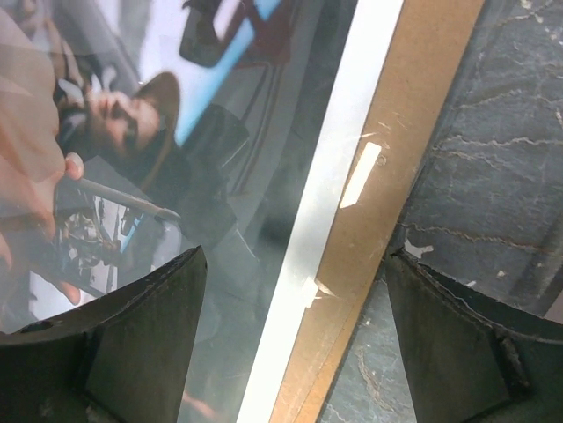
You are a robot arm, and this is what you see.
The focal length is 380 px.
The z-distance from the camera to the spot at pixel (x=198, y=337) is 20.3 cm.
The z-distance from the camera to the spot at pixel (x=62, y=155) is 24.0 cm.
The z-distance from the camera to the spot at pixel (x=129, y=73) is 20.3 cm.
